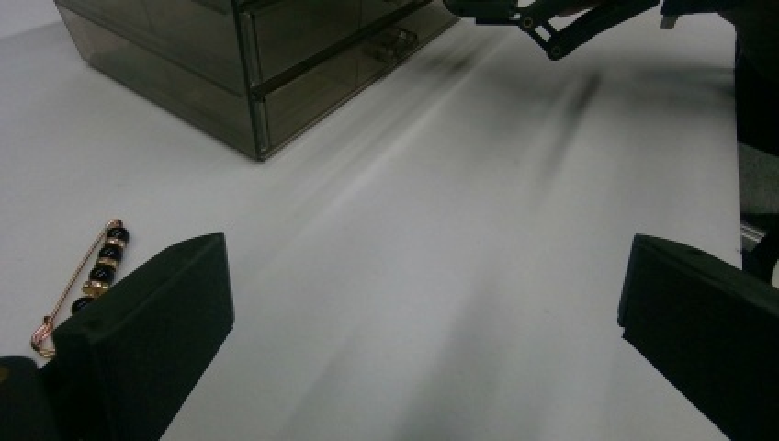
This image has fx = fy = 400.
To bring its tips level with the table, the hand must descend 48 millimetres.
